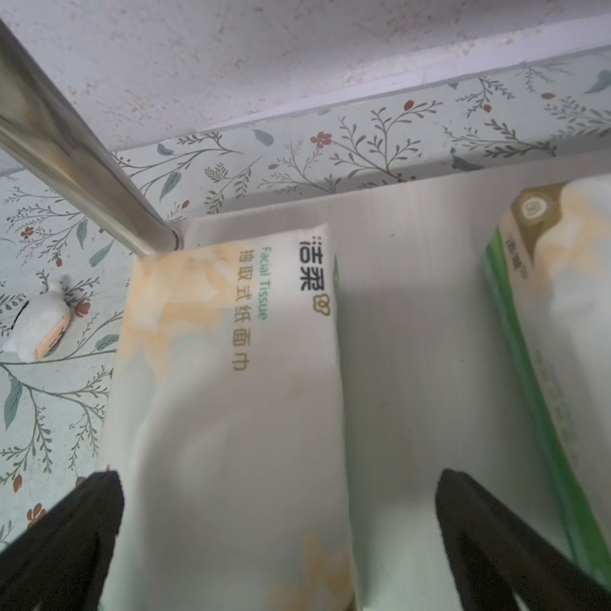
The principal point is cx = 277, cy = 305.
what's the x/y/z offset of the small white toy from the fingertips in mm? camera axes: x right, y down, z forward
(-197, -31, 186)
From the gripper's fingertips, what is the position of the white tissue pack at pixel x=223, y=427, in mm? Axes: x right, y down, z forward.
(-18, -12, 15)
